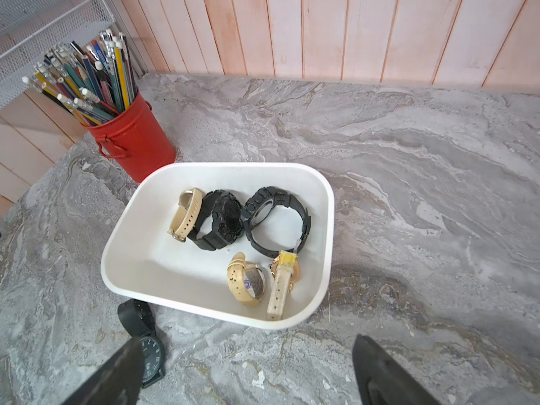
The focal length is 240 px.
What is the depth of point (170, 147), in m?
0.43
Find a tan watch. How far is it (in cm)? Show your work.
Position in the image: (182, 224)
Opposite edges: (177, 239), (195, 188)
Size in the image = √((195 − 177)² + (239 − 188)²) = 54 px
True size ≈ 7.1 cm
Depth = focal length × true size ÷ size in the image = 240 × 7.1 ÷ 54 = 31.6 cm
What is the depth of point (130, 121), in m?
0.35
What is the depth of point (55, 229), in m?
0.43
